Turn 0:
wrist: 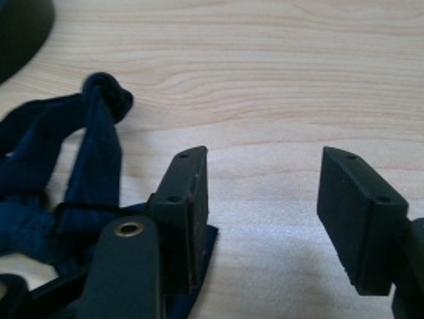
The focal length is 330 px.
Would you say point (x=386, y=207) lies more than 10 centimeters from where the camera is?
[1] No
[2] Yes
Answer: 1
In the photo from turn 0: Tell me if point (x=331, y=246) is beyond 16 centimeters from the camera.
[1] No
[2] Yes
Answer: 1
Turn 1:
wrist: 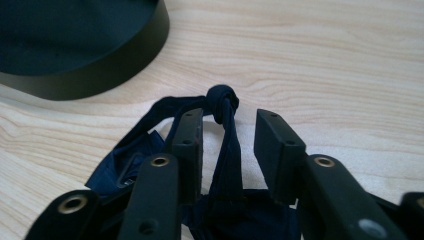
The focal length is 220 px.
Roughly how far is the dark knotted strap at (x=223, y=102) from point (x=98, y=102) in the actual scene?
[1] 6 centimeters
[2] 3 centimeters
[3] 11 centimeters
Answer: 3
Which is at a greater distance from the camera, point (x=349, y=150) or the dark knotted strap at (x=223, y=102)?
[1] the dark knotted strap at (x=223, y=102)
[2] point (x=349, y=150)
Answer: 2
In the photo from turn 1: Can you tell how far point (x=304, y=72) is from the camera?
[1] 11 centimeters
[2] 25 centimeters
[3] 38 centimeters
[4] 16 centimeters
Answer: 4
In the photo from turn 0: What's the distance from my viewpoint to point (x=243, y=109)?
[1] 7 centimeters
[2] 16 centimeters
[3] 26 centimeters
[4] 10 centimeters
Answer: 2
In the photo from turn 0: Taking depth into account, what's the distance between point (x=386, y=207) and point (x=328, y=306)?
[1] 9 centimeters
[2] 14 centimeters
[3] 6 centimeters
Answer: 3
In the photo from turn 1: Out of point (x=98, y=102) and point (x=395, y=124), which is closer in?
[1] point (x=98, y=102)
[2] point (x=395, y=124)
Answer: 2
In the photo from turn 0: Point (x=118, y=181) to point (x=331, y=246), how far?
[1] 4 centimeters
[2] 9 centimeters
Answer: 2
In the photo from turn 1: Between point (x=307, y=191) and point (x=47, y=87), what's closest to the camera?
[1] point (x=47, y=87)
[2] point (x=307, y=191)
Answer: 2
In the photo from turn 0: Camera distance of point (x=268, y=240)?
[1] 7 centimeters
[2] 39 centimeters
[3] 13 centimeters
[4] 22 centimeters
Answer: 3
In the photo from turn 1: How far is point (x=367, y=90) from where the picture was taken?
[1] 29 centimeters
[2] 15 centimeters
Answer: 2
